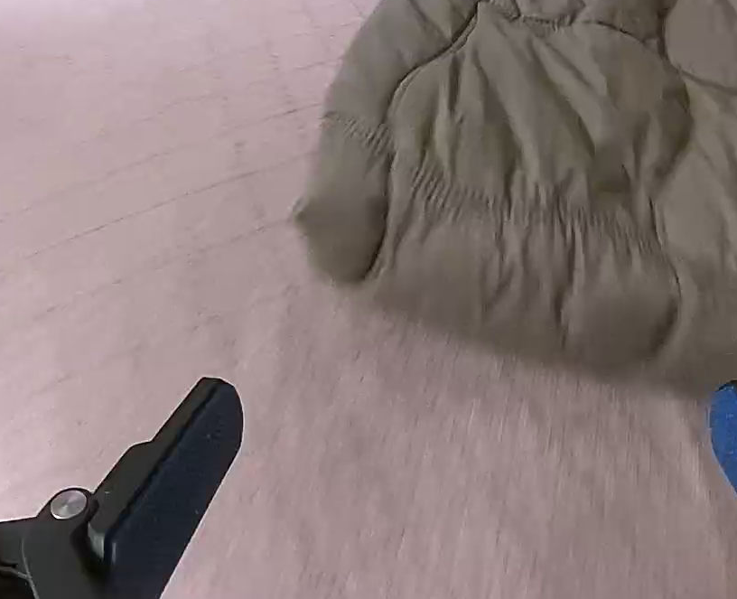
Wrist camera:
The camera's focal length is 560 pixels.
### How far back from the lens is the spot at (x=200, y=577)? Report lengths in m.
Roughly 0.189 meters.

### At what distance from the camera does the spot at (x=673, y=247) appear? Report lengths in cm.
Somewhere near 16.4 centimeters.

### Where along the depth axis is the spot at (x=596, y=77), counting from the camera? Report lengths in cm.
Close to 19.0 centimeters.

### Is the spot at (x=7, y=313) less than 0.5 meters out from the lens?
yes

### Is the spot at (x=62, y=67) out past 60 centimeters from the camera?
no

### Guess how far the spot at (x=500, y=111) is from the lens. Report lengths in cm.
Approximately 18.3 centimeters.

